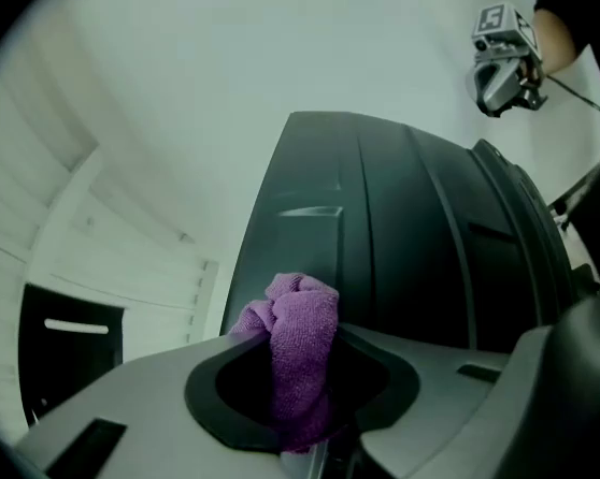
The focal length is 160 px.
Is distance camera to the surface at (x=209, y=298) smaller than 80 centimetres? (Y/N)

N

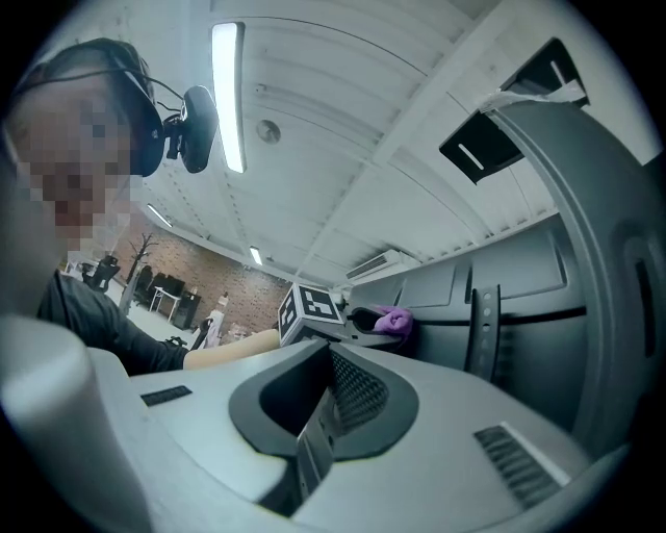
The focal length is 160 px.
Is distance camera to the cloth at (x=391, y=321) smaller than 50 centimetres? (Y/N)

Y

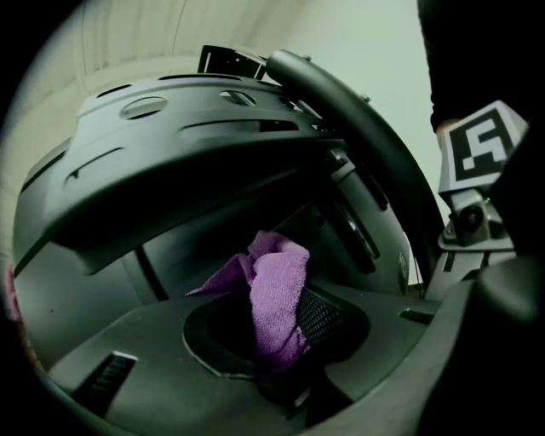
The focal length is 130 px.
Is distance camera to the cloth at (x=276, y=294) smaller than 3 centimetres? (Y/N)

N

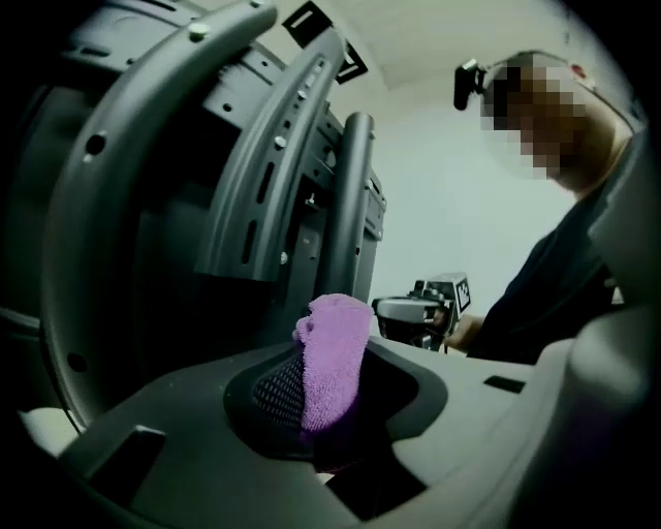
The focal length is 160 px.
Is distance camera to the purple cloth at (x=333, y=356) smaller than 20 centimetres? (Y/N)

Y

